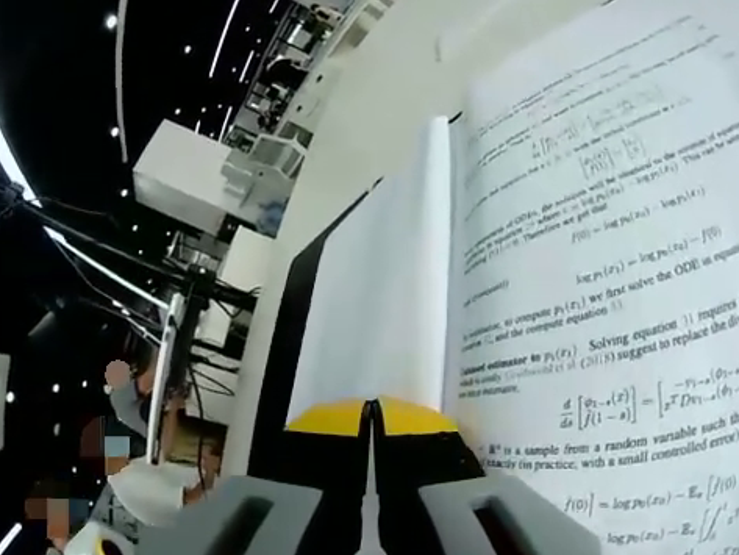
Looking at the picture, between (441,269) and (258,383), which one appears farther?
(258,383)

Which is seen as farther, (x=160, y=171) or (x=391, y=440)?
(x=160, y=171)

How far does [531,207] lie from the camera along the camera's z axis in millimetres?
99

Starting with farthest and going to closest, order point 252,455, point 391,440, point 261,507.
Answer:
point 252,455, point 391,440, point 261,507

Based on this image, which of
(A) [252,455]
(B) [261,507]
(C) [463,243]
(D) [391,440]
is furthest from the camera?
(A) [252,455]

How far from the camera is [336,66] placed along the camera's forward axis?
82.62 inches

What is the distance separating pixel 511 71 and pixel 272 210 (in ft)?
13.194

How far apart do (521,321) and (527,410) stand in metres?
0.026

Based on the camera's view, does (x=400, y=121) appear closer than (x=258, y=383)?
Yes

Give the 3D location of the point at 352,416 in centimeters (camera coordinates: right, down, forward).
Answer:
(-0.5, 4.3, 9.6)

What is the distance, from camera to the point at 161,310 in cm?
42.8

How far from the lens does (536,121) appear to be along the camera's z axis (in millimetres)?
106

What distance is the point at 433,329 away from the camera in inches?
4.86

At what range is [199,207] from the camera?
12.917ft

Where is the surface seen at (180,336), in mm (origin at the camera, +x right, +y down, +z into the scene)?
(-297, 98, 454)

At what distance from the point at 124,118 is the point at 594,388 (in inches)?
175.27

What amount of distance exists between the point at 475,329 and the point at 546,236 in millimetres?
38

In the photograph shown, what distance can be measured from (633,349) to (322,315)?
0.709 ft

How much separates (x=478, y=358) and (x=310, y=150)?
25.96 inches

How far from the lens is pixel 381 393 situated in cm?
14.0

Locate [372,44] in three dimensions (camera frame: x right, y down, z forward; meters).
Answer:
(0.008, -0.484, 0.564)

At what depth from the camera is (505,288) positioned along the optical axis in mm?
99

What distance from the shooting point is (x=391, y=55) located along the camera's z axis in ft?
1.294
